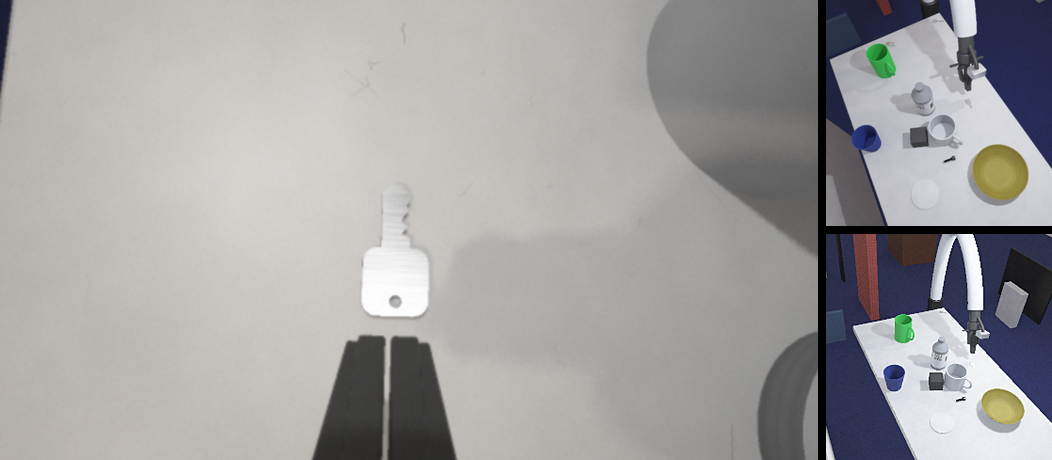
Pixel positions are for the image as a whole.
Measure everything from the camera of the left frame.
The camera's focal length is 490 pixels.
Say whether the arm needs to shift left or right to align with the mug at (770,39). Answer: Right
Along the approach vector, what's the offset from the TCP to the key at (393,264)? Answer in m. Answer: 0.051 m
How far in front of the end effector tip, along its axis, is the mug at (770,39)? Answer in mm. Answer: 55 mm
